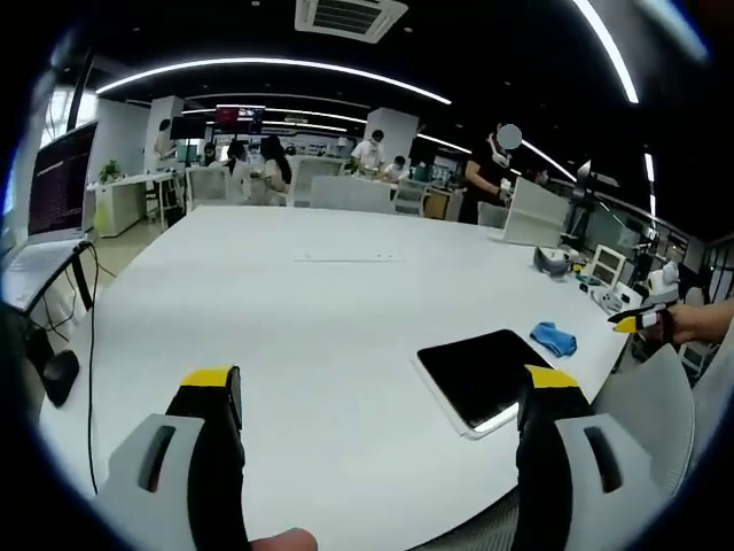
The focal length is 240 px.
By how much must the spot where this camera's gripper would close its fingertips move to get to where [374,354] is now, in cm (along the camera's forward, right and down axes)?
(22.4, 0.0, 6.8)

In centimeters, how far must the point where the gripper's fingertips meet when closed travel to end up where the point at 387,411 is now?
17.4

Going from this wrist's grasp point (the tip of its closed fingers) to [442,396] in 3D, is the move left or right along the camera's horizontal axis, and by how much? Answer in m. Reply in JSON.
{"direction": "right", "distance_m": 0.088}

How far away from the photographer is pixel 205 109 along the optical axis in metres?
3.518

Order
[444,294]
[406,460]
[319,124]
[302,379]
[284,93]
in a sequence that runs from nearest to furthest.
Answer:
[406,460]
[302,379]
[444,294]
[284,93]
[319,124]

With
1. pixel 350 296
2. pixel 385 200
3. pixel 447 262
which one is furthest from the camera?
pixel 385 200

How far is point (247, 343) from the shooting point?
315 millimetres

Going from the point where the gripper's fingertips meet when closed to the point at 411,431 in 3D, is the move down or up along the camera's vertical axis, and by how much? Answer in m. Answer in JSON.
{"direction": "down", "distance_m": 0.127}

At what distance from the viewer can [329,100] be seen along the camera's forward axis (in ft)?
14.607

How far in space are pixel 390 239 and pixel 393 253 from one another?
14.7cm

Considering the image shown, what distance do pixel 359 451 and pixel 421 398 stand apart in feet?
0.359

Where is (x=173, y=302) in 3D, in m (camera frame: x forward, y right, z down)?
(0.351, -0.395, 0.056)

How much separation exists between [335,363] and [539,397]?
0.285 meters

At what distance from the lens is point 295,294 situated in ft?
1.516

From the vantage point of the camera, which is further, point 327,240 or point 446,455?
point 327,240

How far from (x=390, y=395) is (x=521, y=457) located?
23.7 centimetres

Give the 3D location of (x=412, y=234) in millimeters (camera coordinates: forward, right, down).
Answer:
(1024, 153, -167)

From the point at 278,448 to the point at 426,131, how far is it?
593.9 cm

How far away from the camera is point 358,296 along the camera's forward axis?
1.620 feet

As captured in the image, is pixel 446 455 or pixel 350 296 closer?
pixel 446 455

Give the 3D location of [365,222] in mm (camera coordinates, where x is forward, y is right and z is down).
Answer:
(1098, -51, -237)

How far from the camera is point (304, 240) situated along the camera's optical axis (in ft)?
2.495

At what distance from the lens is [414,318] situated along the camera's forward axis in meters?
0.449

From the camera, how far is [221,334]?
317mm

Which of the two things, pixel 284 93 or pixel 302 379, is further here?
pixel 284 93

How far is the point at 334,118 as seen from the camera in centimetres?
506.6

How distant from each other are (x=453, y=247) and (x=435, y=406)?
0.770 metres
